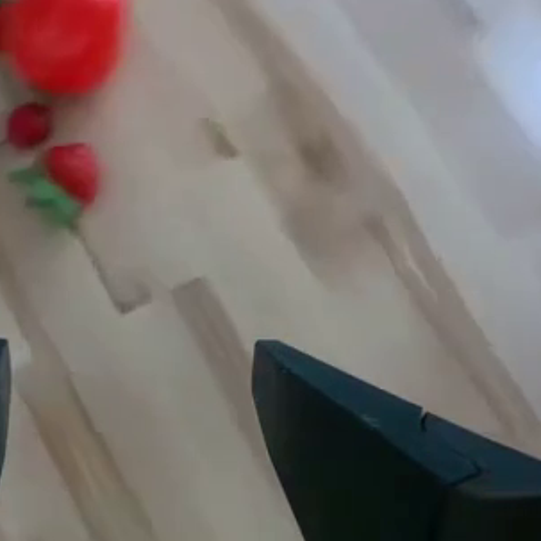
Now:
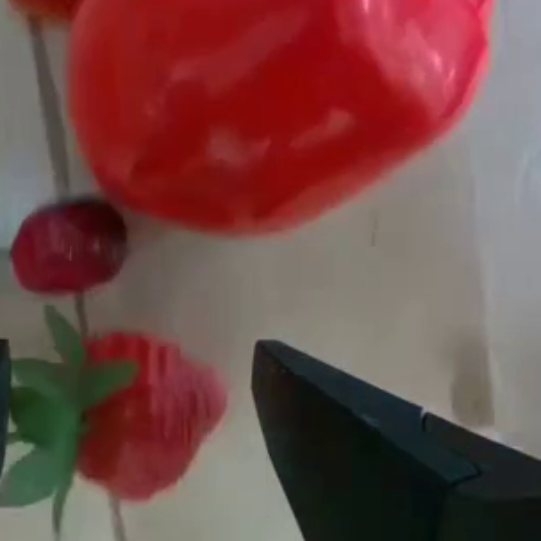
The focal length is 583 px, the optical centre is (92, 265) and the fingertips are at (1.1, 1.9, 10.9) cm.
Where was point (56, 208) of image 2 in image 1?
[19, 106]
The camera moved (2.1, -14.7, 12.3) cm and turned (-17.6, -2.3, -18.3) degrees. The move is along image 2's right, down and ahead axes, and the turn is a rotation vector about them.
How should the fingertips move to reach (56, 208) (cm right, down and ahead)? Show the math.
Match in image 1: (19, 106)
Lens distortion: small
Without the rotation = (19, 106) rotated by (17.6, 2.3, 18.3) degrees = (126, -122)
Shift in y = -122 − 208 = -330 px
Pixels from centre = -122 − 265 = -387 px
Depth = (focal length × move down − pixels from centre × move ahead) / shift = (583 × (-14.7) − (-387) × 12.3) / (-330) = (-8570.1 − (-4760.1)) / (-330) = -3810 / (-330) = 11.5 cm
Right of the camera = (x − centre x) × depth / focal length = (56 − 92) × 11.5 / 583 = -0.7 cm
Down from the camera = (y − centre y) × depth / focal length = (208 − 265) × 11.5 / 583 = -1.1 cm
Offset = (right, down, depth) − fingertips = (-0.7, -1.1, 11.5) − (1.1, 1.9, 10.9) = (-1.8, -3.0, 0.6) cm
Between the fingers? no
